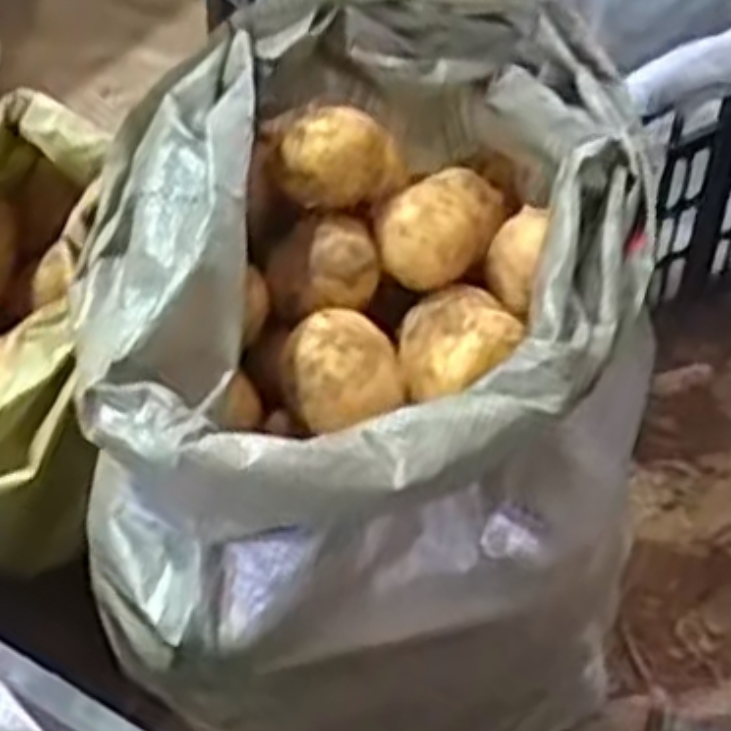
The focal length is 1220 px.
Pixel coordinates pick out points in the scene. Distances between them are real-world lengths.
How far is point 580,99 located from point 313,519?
11.73 inches

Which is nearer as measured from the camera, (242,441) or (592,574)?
(242,441)

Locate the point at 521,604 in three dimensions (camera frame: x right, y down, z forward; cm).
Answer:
(7.3, 11.3, 59.4)

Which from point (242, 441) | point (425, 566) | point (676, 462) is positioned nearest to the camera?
point (242, 441)

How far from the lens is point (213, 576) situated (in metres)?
0.542

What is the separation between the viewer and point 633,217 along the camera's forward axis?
621mm

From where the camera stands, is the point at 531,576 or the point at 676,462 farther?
the point at 676,462

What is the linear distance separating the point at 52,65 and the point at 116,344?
0.936 meters

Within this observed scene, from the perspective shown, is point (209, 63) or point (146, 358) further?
point (209, 63)

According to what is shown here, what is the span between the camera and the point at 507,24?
0.700 m

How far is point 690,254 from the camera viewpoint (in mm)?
1081

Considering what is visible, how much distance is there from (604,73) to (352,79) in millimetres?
138

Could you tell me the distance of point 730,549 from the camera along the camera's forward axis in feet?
3.084

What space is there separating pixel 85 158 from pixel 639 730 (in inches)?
20.35

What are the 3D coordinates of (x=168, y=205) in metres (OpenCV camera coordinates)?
(-0.095, -0.077, 0.577)

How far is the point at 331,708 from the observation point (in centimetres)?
61.1

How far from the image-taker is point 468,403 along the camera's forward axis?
528 millimetres

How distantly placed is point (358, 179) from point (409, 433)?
16.4cm

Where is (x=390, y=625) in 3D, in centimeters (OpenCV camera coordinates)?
(1.0, 11.8, 56.7)

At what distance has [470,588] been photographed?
1.873 ft

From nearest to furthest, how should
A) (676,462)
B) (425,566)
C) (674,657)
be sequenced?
(425,566), (674,657), (676,462)

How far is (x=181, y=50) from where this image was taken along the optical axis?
5.010 ft

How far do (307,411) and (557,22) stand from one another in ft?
0.882
